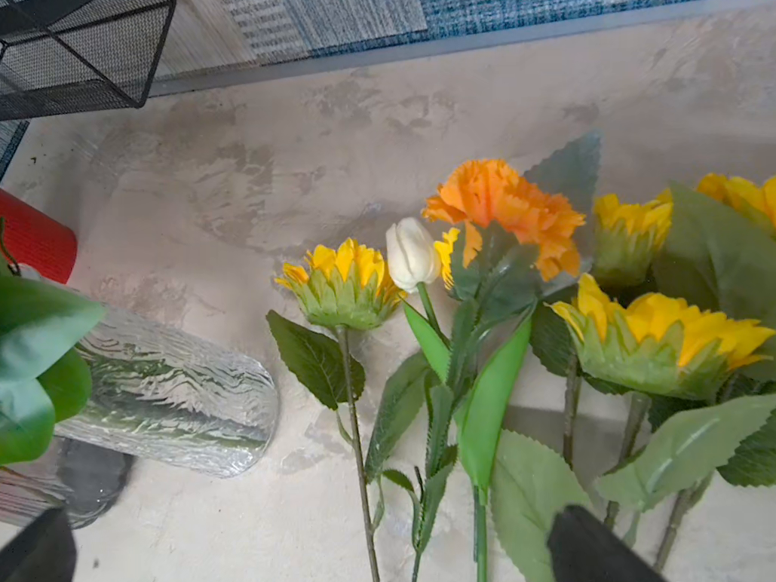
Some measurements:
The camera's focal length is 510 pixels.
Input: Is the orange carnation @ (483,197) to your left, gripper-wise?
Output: no
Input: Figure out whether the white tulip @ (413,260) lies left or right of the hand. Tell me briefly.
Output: Hmm, right.
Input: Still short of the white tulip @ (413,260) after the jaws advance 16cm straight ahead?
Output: yes
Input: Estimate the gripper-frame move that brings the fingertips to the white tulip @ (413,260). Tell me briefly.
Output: Move the gripper 6.2cm right, 6.0cm down and 22.6cm forward.
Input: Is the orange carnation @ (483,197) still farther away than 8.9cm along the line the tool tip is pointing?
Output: yes
